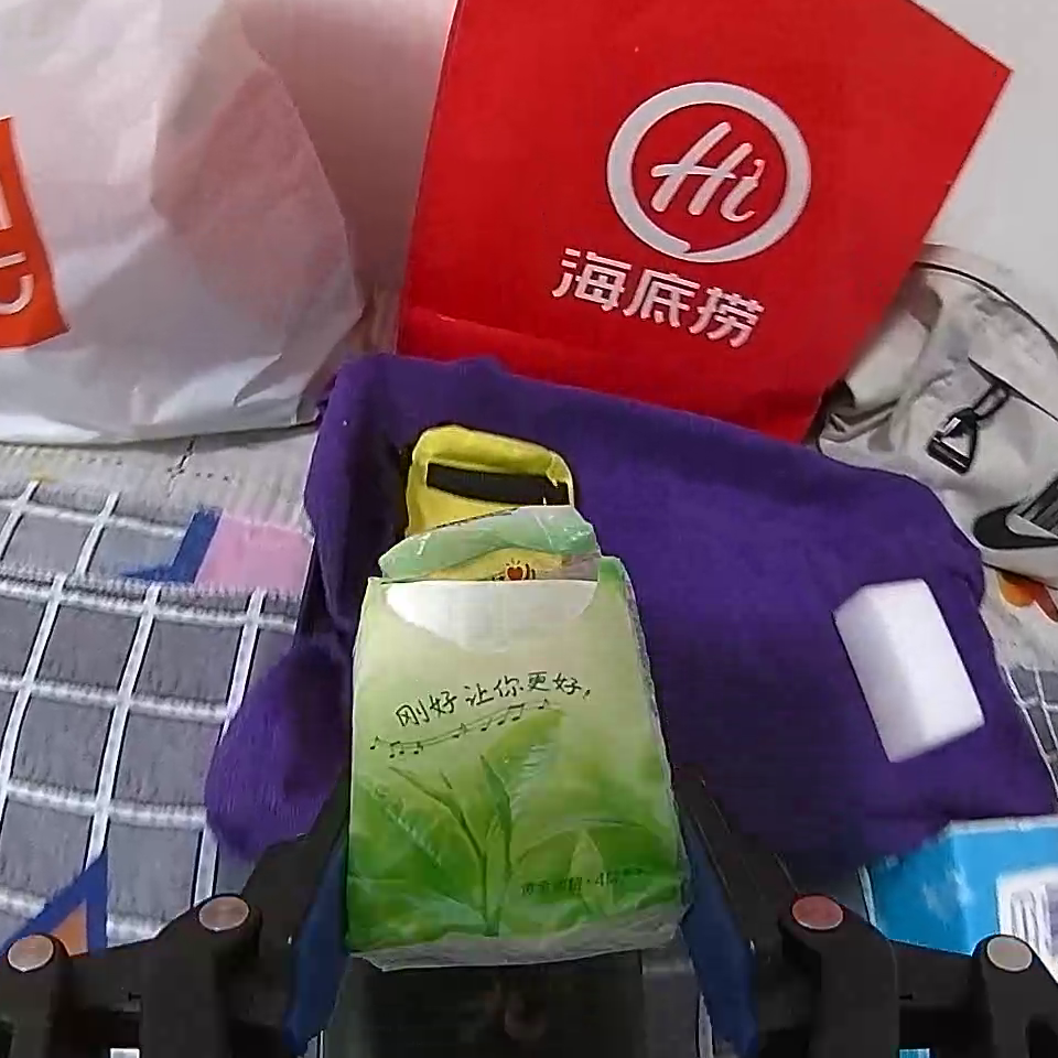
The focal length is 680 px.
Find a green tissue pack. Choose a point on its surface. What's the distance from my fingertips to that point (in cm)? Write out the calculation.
Where the fingertips would meet: pixel (517, 788), depth ≈ 13.1 cm
Green tissue pack: pixel (501, 760), depth ≈ 10.2 cm
Ahead = object depth - fingertip depth = 10.2 - 13.1 = -2.9 cm
Right of the fingertips ≈ -0.2 cm
Down from the fingertips ≈ -1.2 cm
Straight-line distance = √(ahead² + right² + down²) = √((-2.9)² + (-0.2)² + (-1.2)²) = 3.1 cm
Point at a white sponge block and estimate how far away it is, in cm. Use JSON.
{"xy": [910, 668], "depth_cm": 27.3}
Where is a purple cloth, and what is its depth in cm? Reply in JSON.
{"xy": [770, 551], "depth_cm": 32.8}
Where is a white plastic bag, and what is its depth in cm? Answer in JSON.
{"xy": [78, 154], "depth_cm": 13.2}
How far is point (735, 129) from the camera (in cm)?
20.7
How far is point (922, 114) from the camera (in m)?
0.186
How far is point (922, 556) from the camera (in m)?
0.329
